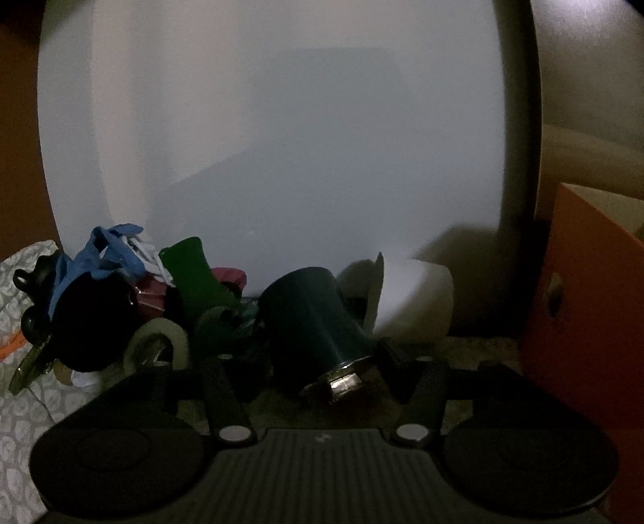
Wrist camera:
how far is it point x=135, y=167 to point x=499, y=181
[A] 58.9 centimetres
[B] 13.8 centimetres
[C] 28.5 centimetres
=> [C] 28.5 centimetres
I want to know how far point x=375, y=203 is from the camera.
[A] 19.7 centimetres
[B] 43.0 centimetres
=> [A] 19.7 centimetres
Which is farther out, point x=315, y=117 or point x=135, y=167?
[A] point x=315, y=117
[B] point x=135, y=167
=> [B] point x=135, y=167
